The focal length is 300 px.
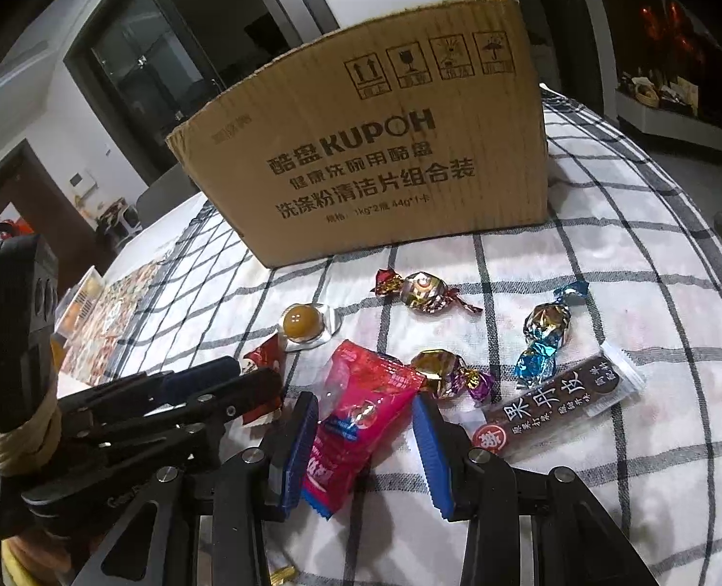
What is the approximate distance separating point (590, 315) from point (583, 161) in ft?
0.60

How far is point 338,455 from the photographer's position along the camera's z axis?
4.44 inches

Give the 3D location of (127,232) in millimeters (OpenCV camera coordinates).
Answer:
(-1704, -489, 1663)

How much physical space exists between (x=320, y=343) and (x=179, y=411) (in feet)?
0.34

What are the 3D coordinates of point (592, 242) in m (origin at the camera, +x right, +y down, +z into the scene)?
(0.150, -0.037, 0.150)

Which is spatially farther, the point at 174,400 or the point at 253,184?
the point at 253,184

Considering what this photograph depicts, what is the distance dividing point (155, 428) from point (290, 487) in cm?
6.3

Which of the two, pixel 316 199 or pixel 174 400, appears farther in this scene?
pixel 316 199

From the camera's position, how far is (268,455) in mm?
74

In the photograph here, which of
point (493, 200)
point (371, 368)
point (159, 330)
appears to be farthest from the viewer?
point (159, 330)

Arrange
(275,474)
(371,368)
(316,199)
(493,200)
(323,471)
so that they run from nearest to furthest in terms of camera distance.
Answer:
(275,474), (323,471), (371,368), (493,200), (316,199)

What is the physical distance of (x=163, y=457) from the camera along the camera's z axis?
0.221 ft

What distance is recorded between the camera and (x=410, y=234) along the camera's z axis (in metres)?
0.21

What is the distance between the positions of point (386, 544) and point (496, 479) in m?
0.07

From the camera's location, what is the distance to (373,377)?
0.431 feet

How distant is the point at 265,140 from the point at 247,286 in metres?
0.14

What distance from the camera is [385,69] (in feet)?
0.39

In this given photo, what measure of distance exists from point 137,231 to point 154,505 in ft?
7.61

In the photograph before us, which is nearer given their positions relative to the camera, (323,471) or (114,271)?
(323,471)

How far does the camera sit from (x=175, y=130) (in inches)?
5.97

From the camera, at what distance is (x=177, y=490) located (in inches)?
2.06

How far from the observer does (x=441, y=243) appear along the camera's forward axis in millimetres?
202

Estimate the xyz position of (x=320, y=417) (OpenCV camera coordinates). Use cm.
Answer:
(-1.9, 5.8, 13.0)
